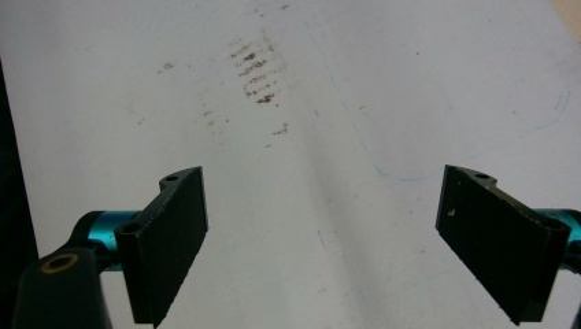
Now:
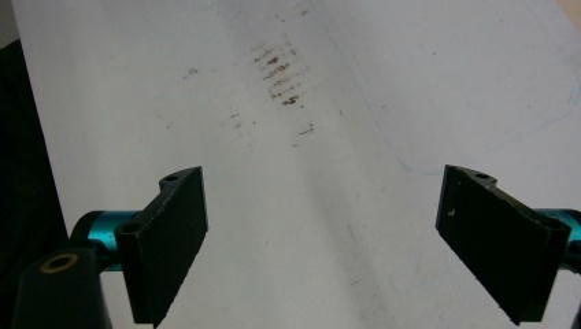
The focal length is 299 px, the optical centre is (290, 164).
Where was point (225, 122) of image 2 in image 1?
[198, 120]
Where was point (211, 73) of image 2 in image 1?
[186, 68]
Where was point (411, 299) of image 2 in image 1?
[380, 310]
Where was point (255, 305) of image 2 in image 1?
[219, 309]
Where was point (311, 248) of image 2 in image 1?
[279, 253]
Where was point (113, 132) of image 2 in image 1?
[84, 126]
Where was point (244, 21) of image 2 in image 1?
[222, 14]
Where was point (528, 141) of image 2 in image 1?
[511, 149]
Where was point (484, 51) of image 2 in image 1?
[470, 52]
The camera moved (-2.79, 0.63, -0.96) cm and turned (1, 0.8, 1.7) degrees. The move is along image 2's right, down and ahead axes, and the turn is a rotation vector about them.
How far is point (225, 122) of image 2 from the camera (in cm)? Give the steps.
In image 1: (198, 120)
Lens distortion: small
With the camera's turn undone = (198, 120) rotated by (-1, -0.8, -1.7) degrees = (192, 128)
Shift in x = 192 - 225 = -33 px
Pixels from centre = 192 - 290 = -98 px
Depth = (focal length * move right - pixels from centre * move ahead) / shift = (299 * (-2.79) - (-98) * (-0.96)) / (-33) = (-834.21 - 94.08) / (-33) = -928.29 / (-33) = 28.1 cm
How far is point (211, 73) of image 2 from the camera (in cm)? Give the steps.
In image 1: (186, 68)
Lens distortion: small
With the camera's turn undone = (186, 68) rotated by (-1, -0.8, -1.7) degrees = (179, 76)
Shift in x = 179 - 211 = -32 px
Pixels from centre = 179 - 290 = -111 px
Depth = (focal length * move right - pixels from centre * move ahead) / shift = (299 * (-2.79) - (-111) * (-0.96)) / (-32) = (-834.21 - 106.56) / (-32) = -940.77 / (-32) = 29.4 cm
